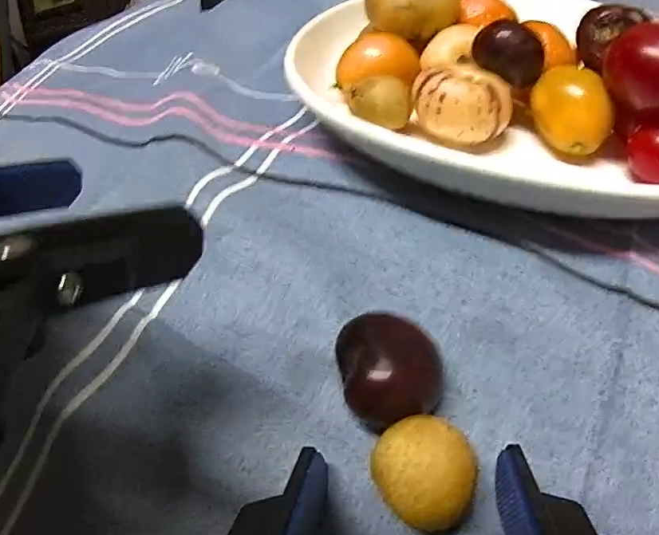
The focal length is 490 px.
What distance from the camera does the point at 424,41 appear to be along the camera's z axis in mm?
218

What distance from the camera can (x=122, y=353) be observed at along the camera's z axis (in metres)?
0.161

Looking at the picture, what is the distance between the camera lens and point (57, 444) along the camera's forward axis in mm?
138

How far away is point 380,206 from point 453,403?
0.083 m

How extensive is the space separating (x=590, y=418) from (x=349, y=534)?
74 mm

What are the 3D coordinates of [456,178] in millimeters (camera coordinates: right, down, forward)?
(41, -31, 158)

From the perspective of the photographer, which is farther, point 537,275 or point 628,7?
point 628,7

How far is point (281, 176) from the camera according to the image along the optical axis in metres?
0.208

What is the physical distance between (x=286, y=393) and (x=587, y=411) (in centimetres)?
8.8

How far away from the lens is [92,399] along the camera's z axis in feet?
0.485

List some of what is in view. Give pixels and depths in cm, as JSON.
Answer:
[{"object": "white plate", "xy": [530, 178], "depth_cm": 13.9}, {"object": "dark plum", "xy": [390, 371], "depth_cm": 11.8}, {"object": "bench", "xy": [658, 453], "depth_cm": 10.6}, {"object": "little yellow fruit", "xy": [423, 483], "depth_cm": 9.9}]

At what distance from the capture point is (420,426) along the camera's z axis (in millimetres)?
107

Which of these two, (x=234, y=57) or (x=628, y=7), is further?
(x=234, y=57)

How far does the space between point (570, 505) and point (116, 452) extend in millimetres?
127

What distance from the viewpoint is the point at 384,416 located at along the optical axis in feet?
0.385

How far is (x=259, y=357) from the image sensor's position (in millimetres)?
151

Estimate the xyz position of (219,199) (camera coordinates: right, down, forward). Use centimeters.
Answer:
(-4.5, -2.8, 19.5)

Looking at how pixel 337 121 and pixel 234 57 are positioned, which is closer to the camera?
pixel 337 121
